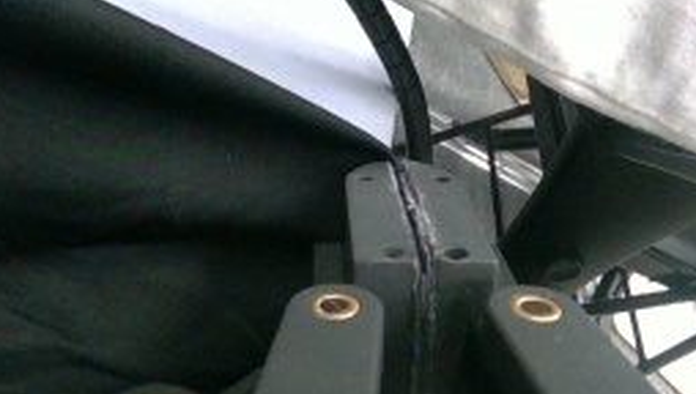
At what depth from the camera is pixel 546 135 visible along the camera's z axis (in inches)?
34.62

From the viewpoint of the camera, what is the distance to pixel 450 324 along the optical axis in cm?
8.7

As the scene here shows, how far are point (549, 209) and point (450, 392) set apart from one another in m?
0.270

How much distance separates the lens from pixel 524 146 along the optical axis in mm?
1344

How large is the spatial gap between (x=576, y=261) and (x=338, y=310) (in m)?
0.316

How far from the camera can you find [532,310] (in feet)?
0.248

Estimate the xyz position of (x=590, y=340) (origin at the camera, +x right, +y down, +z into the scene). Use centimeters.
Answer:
(2.7, 1.6, 6.8)

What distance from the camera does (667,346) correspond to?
101.4 cm

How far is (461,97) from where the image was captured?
4.920 feet

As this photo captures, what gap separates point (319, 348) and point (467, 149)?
131.6 centimetres

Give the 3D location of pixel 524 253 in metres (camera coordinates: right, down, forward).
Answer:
(0.110, 0.035, 0.371)

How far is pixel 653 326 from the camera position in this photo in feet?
3.452

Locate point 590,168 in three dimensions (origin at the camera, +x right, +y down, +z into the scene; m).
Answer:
(0.123, -0.015, 0.302)

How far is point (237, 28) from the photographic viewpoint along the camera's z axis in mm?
212

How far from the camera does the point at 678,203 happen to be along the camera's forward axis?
303mm
